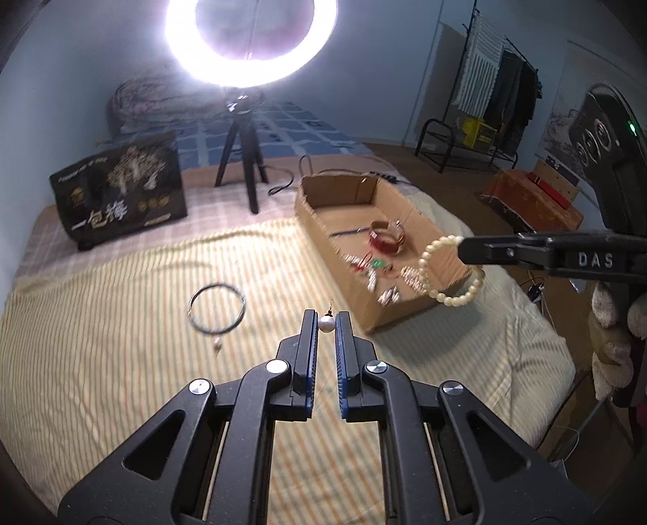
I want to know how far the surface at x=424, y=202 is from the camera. 52.8 centimetres
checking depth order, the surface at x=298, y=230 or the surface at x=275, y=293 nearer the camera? the surface at x=275, y=293
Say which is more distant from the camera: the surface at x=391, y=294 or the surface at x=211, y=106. the surface at x=211, y=106
